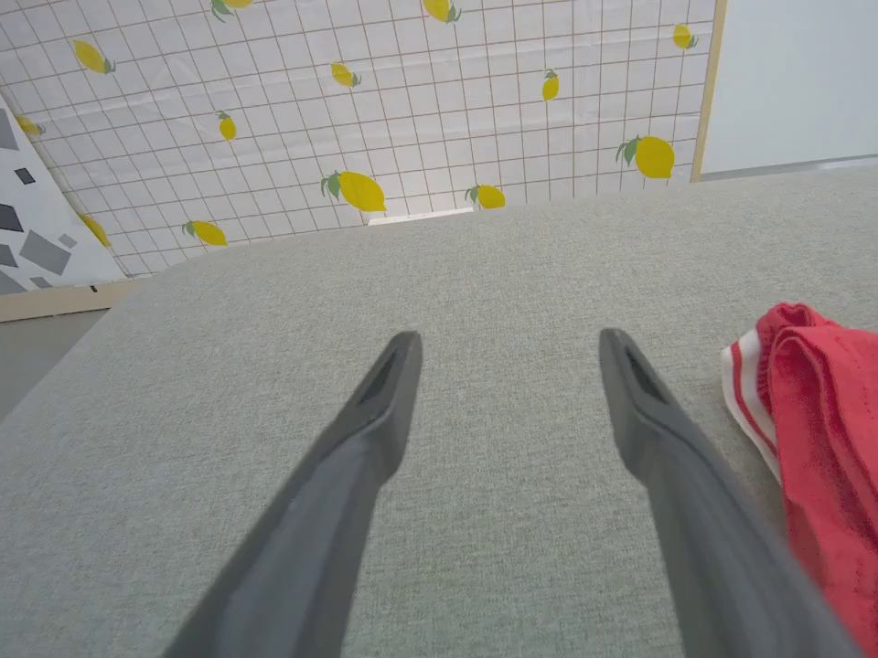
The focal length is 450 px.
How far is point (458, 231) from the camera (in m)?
0.384
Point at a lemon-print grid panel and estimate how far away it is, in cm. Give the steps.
Pixel: (410, 109)
Edges: (28, 137), (697, 137)
Apparent size = 697 − 28 = 669 px
Real size ≈ 129.5 cm
Distance from the camera = focal length × real size / apparent size = 450 × 129.5 / 669 = 87.1 cm
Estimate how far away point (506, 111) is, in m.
0.834
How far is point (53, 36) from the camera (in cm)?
70.3
